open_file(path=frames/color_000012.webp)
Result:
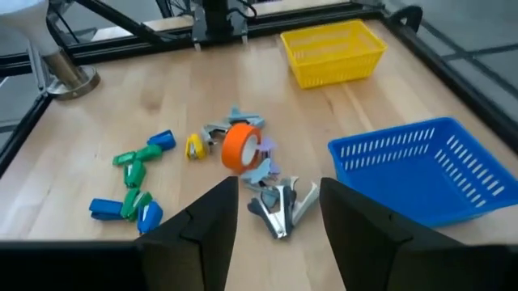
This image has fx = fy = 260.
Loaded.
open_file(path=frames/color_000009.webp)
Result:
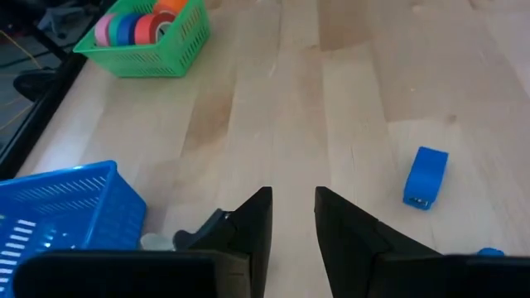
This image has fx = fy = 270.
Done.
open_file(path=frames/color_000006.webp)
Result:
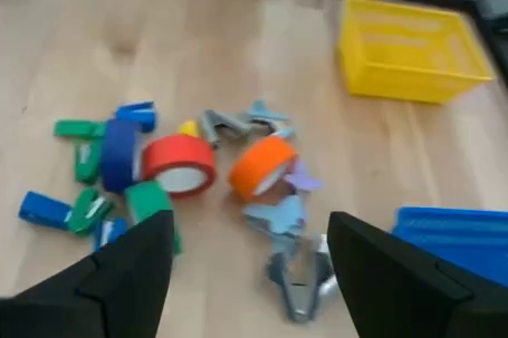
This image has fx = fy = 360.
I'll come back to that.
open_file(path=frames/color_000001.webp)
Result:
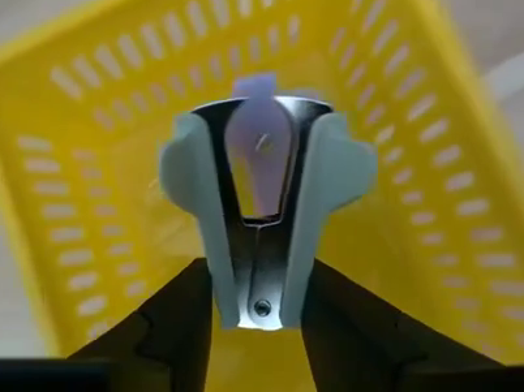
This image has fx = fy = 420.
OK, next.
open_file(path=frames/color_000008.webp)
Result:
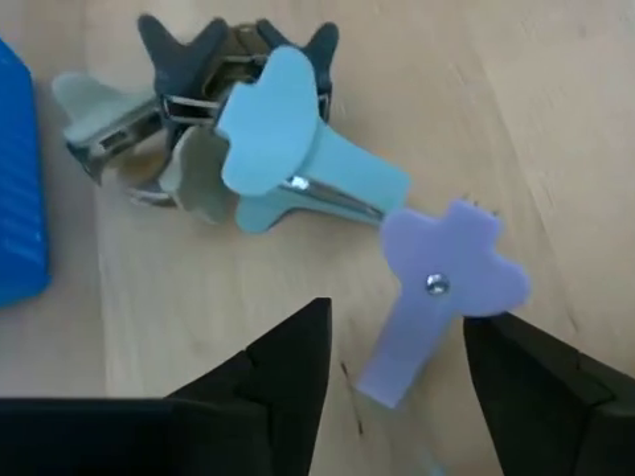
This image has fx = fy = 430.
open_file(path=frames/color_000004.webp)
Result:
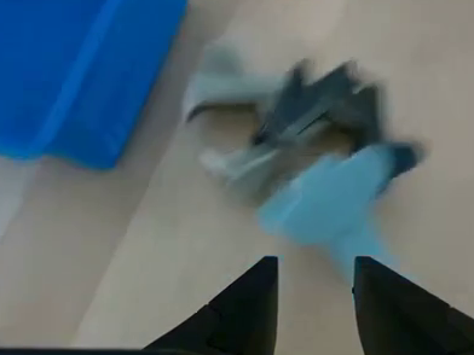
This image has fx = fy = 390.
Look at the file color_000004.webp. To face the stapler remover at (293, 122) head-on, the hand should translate 0.5 centimetres left and 3.7 centimetres up.
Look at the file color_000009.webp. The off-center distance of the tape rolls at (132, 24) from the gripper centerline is 16.7 centimetres left.
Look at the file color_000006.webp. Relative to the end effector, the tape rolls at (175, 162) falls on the left.
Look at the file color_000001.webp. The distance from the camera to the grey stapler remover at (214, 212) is 9.1 centimetres.
